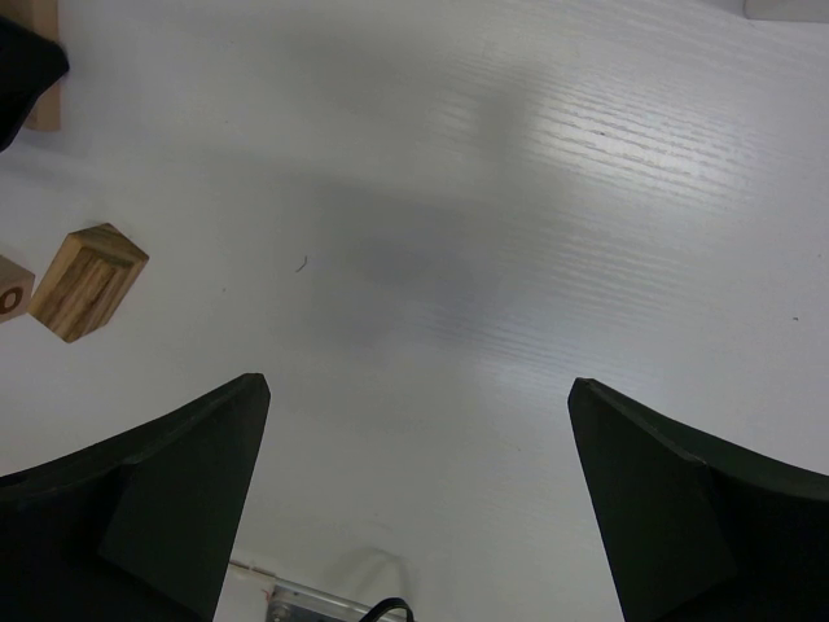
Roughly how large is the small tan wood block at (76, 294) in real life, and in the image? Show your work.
True size: about 6.4 cm
Opposite edges: (54, 330), (117, 232)
Apparent size = sqrt((117 - 54)^2 + (330 - 232)^2) = 117 px
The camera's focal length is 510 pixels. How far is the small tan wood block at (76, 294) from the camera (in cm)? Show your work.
Distance from the camera = focal length * true size / apparent size = 510 * 6.4 / 117 = 27.9 cm
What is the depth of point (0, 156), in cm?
27.8
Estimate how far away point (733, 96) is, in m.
0.218
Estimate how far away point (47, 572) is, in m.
0.063
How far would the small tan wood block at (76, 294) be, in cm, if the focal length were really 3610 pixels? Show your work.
Distance from the camera = focal length * true size / apparent size = 3610 * 6.4 / 117 = 197.5 cm
